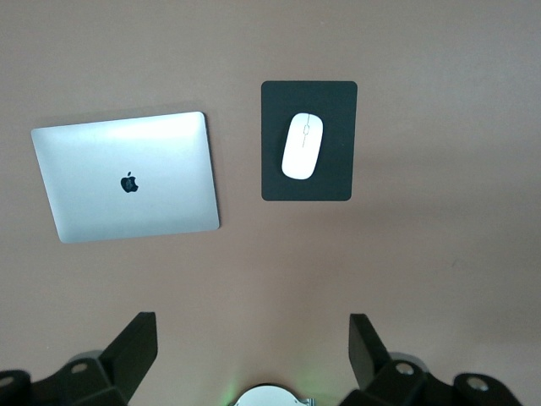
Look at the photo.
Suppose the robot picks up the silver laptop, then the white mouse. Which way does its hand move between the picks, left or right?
right
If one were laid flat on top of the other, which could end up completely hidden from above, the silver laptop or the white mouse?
the white mouse
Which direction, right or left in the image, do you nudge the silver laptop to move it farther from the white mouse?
left
